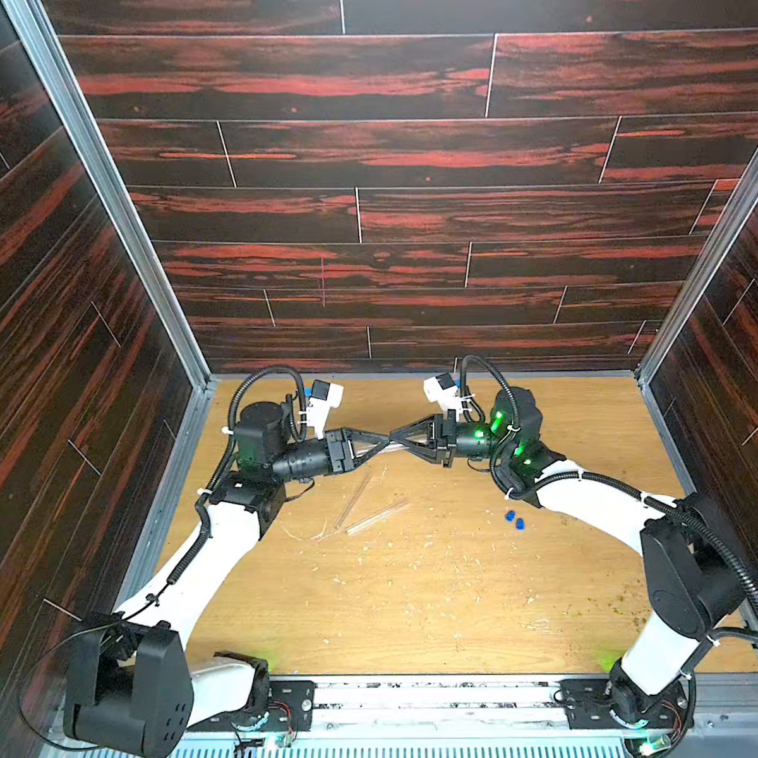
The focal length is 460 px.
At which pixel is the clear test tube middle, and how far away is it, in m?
(365, 483), 1.010 m
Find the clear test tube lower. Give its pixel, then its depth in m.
(401, 506), 0.978 m
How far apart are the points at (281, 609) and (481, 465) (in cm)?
46.2
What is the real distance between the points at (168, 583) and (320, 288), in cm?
72.7
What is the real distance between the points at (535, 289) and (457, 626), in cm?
71.9
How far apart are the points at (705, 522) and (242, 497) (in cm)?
53.1
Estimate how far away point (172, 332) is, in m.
1.108
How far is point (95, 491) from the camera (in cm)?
84.1
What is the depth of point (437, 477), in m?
1.025
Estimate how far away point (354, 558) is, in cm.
91.1
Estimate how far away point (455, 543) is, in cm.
93.2
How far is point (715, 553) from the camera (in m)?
0.509
